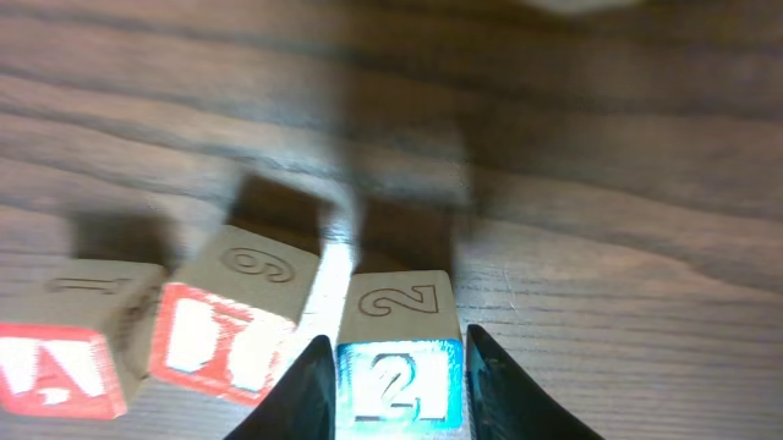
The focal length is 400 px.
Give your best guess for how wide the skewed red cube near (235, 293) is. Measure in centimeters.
3 centimeters
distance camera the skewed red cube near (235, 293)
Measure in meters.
0.09 meters
